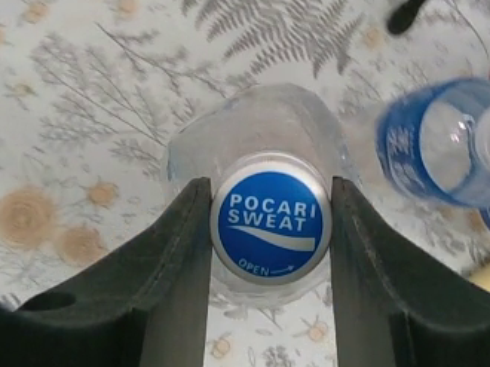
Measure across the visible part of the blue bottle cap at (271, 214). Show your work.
Physical size: about 3.1 cm
Opposite edges: (271, 152), (271, 284)
Size in pixels = 284 - 152 = 132 px
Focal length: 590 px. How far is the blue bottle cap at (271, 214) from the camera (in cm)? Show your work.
Distance from the camera = focal length * physical size / size in pixels = 590 * 3.1 / 132 = 13.9 cm
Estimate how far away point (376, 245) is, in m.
0.101
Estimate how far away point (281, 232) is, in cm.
12.7
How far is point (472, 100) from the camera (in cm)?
25.8
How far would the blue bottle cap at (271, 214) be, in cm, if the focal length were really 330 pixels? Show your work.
Distance from the camera = focal length * physical size / size in pixels = 330 * 3.1 / 132 = 7.8 cm
